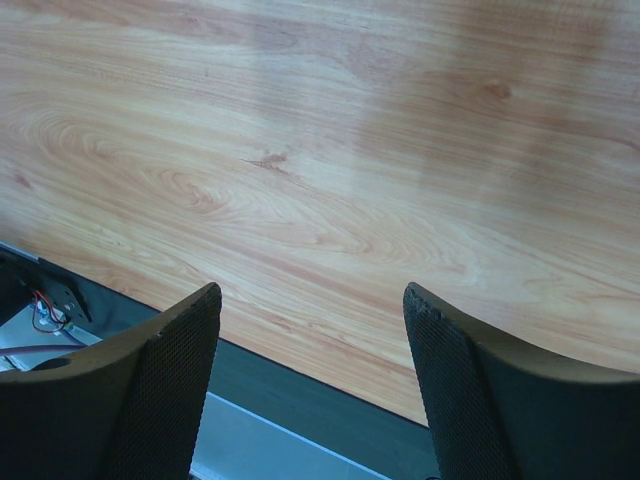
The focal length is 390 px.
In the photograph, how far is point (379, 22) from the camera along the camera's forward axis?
0.142 meters

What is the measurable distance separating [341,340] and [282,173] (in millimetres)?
135

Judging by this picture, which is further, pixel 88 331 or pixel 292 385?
pixel 88 331

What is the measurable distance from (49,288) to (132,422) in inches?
17.47

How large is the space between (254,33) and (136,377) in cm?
14.5

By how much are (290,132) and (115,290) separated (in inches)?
11.69

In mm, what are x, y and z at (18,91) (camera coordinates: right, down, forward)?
(-199, -98, 256)

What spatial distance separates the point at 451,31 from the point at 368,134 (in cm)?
5.2

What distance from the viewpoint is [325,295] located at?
25.4 cm

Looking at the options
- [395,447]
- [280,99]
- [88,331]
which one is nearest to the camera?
[280,99]

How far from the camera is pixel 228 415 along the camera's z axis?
46.6 centimetres

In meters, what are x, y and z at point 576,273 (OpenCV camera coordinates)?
(0.116, 0.016, 0.171)

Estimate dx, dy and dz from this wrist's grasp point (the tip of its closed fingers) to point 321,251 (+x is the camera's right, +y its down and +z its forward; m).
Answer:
(0.005, -0.012, 0.081)

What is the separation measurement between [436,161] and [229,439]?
0.501m

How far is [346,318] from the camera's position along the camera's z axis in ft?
0.854

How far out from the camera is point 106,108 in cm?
23.1

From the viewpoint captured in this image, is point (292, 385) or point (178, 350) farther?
point (292, 385)

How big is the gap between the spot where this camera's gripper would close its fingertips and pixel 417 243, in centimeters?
7.4

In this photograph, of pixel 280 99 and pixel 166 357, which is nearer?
pixel 166 357

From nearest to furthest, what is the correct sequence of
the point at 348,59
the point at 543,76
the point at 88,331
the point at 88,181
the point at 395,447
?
the point at 543,76
the point at 348,59
the point at 88,181
the point at 395,447
the point at 88,331

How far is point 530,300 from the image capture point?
190 millimetres

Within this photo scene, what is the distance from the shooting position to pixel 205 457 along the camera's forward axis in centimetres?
64.1

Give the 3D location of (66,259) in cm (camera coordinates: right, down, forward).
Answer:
(-25.7, 2.2, 39.5)

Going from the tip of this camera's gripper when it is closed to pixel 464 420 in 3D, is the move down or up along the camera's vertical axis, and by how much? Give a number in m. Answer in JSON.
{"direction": "down", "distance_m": 0.022}

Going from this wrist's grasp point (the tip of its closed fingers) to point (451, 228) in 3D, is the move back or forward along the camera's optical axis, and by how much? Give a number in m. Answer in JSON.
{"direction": "forward", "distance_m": 0.034}

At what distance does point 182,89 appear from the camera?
198 millimetres

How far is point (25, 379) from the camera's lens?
53 mm
